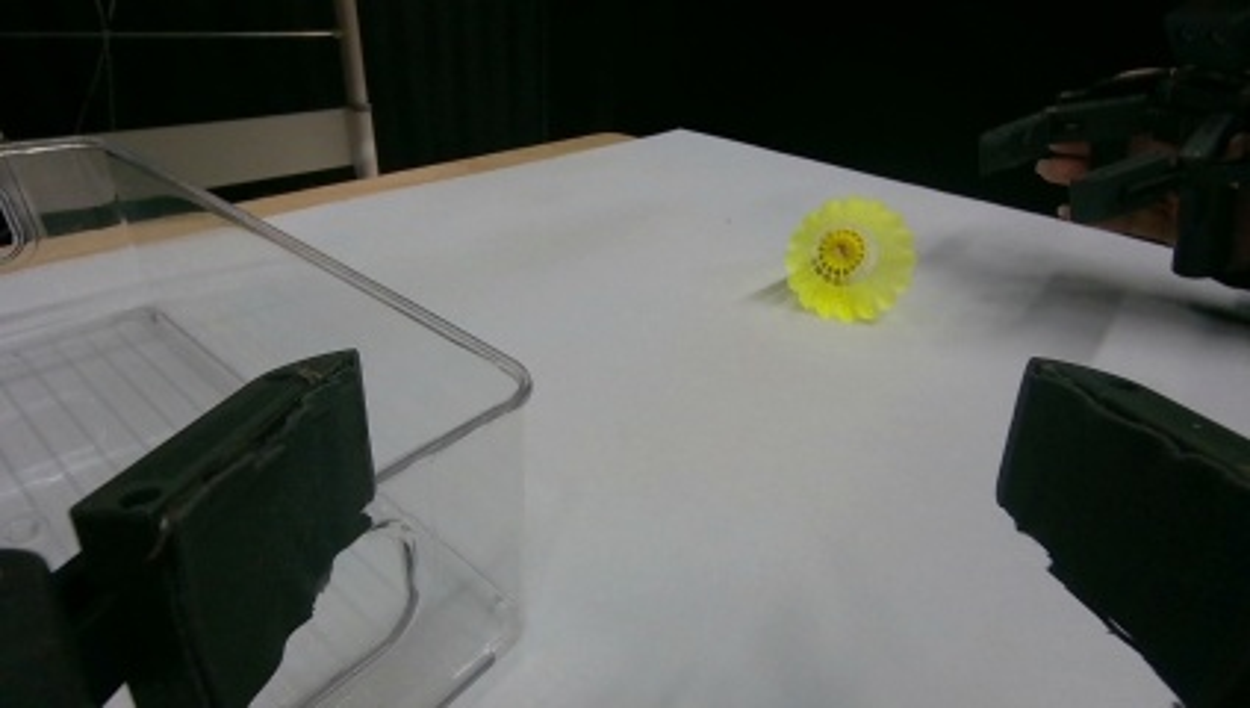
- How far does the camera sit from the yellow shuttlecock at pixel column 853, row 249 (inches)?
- Relative to the camera, the yellow shuttlecock at pixel column 853, row 249 sits at a depth of 13.3 inches.
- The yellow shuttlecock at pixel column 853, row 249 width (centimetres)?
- The breadth of the yellow shuttlecock at pixel column 853, row 249 is about 6.5 centimetres.
